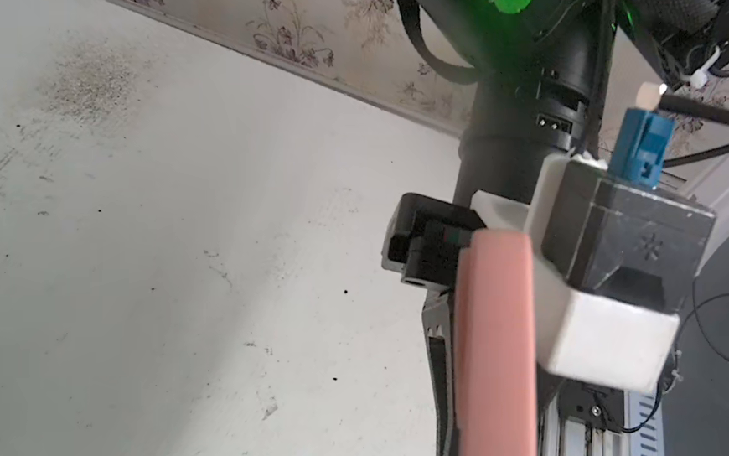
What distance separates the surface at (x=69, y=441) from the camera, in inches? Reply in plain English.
The surface at (x=69, y=441) lies at roughly 18.8 in from the camera.

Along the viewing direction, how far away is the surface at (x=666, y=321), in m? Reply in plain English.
The surface at (x=666, y=321) lies at roughly 0.125 m from the camera.

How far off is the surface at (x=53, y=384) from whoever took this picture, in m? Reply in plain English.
In this image, the depth of the surface at (x=53, y=384) is roughly 0.502 m.

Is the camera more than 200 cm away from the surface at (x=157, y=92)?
no

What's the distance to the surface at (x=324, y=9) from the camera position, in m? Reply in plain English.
The estimated depth of the surface at (x=324, y=9) from the camera is 0.803 m.

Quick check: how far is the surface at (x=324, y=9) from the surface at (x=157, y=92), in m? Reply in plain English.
Between the surface at (x=324, y=9) and the surface at (x=157, y=92), the distance is 0.237 m.

